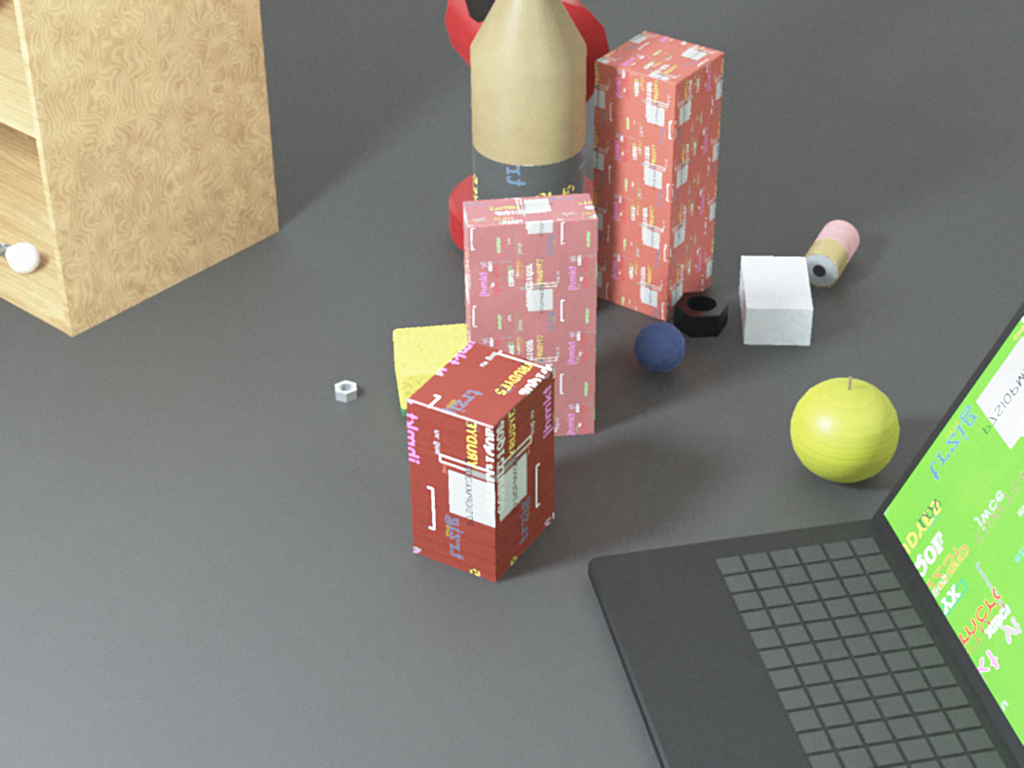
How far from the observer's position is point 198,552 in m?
1.346

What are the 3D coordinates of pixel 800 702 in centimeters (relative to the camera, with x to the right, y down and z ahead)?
(17.7, 19.6, 119.8)

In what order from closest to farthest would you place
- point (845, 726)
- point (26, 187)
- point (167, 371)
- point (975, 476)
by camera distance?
point (845, 726) → point (975, 476) → point (167, 371) → point (26, 187)

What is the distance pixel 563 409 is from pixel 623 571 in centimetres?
17.8

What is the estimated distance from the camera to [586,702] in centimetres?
121.9

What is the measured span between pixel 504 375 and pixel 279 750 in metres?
0.287

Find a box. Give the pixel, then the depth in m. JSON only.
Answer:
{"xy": [482, 459], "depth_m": 1.264}

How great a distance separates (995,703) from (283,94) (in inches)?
41.13

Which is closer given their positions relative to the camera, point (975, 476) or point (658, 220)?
point (975, 476)

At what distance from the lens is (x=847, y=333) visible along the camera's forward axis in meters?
1.573

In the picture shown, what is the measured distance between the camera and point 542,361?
1.418 m

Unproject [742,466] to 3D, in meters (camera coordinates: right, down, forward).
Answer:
(0.168, 0.060, 1.424)

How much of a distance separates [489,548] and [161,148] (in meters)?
0.488

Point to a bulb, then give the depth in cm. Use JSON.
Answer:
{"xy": [20, 256], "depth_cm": 163.5}

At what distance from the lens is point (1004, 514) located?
1.231 metres

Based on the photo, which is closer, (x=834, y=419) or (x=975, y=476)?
(x=975, y=476)

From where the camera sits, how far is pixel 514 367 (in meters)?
1.302

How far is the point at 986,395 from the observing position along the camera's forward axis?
4.207 feet

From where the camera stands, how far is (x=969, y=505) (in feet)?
4.148
